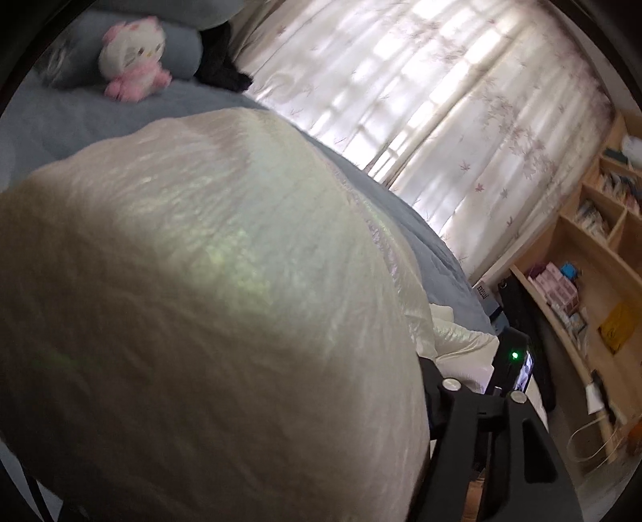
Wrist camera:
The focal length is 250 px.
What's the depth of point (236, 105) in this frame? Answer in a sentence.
From where the picture was taken, point (236, 105) is about 0.562 m away.
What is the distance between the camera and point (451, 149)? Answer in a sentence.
Point (451, 149) has a depth from the camera of 0.999 m.
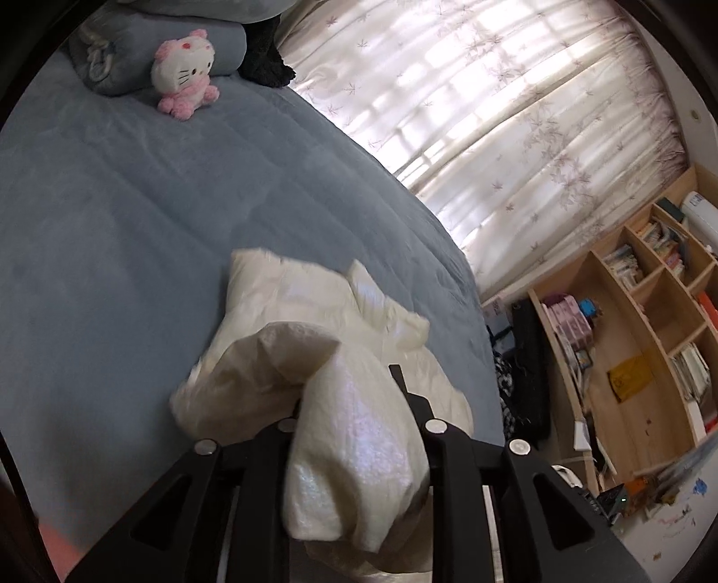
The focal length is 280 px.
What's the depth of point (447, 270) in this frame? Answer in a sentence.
From where the picture was taken, point (447, 270) is about 1.044 m away.
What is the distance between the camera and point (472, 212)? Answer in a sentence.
Point (472, 212) has a depth from the camera of 1.328 m.
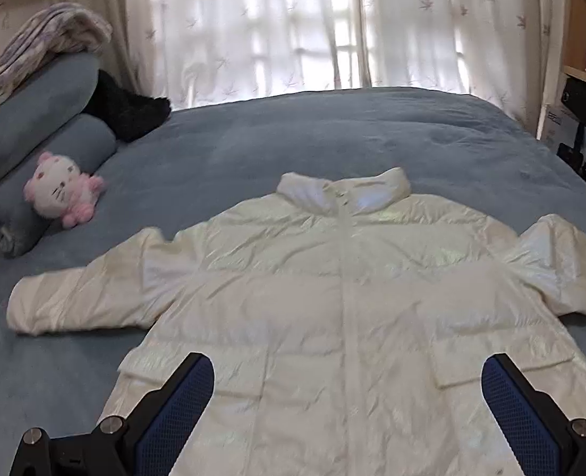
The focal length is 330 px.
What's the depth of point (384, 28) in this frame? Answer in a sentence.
From where the picture was taken, point (384, 28) is about 1.091 m away.
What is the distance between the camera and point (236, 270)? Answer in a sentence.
Point (236, 270) has a depth from the camera of 0.448 m.
